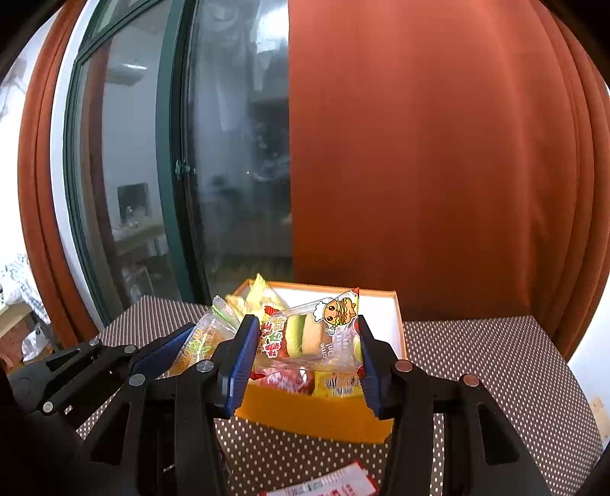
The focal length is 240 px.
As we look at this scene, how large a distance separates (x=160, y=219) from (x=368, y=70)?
2.833 ft

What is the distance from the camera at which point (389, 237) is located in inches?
17.18

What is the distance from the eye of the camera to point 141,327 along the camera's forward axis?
0.490 m

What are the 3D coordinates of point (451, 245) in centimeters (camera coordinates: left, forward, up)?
(-30.2, 41.9, 3.4)

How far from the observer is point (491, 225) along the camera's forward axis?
0.378 meters

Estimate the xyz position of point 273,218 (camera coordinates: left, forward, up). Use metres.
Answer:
(0.091, 0.678, 0.129)

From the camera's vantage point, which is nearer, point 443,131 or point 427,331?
point 443,131

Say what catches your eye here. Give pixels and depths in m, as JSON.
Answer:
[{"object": "burger-print snack packet", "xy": [320, 336], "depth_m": 0.107}, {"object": "orange curtain", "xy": [438, 152], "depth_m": 0.346}]

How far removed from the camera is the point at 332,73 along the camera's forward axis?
0.313m

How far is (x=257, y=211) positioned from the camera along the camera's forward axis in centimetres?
67.6

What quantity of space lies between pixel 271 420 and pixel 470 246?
490 mm

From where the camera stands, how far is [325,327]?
0.359 feet

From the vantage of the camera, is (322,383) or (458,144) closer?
(322,383)

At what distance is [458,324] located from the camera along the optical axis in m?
0.469

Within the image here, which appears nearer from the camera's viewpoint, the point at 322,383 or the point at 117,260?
the point at 322,383

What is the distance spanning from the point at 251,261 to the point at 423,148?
0.591m

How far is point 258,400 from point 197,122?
0.742 metres

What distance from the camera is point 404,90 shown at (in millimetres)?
306
